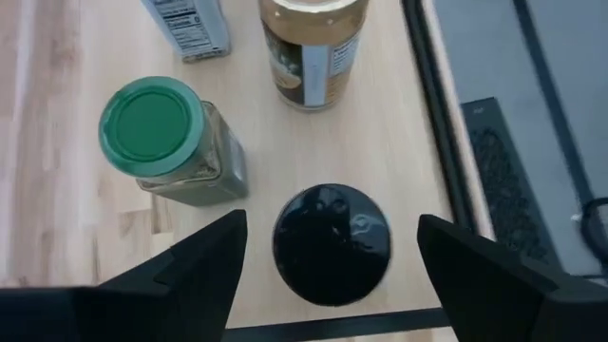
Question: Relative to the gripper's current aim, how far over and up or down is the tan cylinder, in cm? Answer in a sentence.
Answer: Before approaching the tan cylinder, the arm must first move 0.8 cm to the left and 6.9 cm up.

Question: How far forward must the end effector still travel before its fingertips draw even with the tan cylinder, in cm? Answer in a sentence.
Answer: The approach depth from the fingertips to the tan cylinder is about 6.1 cm.

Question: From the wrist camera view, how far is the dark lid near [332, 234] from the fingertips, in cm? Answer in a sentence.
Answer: Measured at the fingertips, my distance to the dark lid near [332, 234] is 0.3 cm.

